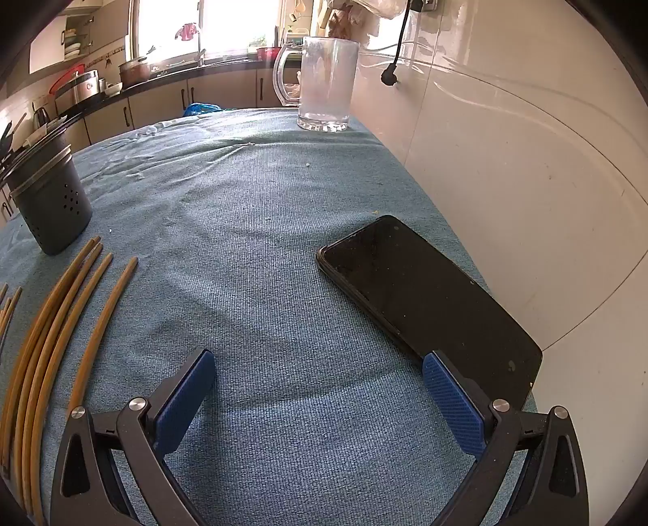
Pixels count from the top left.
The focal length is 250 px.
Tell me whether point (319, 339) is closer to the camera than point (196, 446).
no

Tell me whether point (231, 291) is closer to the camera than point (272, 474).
no

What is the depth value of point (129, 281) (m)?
0.133

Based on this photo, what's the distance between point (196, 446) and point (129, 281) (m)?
0.115

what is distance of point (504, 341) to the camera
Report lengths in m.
0.121

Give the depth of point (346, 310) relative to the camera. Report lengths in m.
0.139

